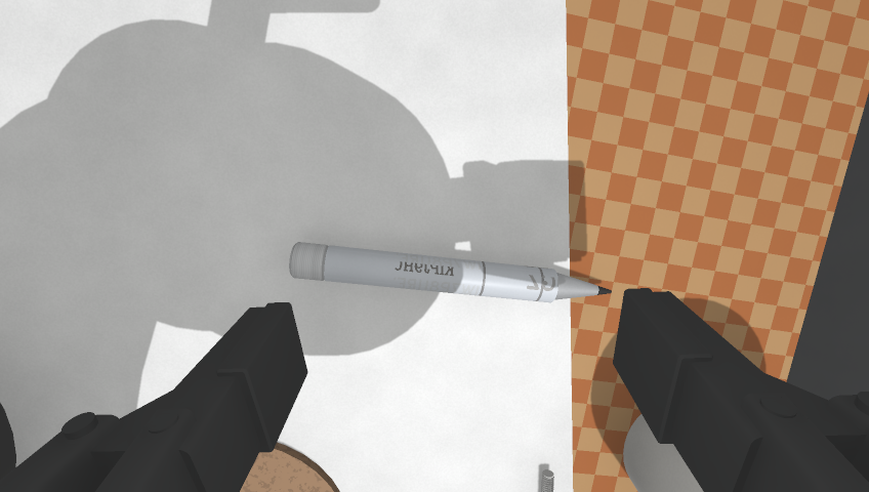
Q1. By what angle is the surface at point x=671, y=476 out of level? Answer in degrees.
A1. 84 degrees

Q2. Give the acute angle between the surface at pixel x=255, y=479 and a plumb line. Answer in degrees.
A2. 90 degrees

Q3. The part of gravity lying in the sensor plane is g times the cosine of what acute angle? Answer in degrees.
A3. 81 degrees

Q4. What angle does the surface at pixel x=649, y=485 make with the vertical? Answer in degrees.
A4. 6 degrees

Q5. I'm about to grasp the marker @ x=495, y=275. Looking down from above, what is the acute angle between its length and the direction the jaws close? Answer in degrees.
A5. 10 degrees

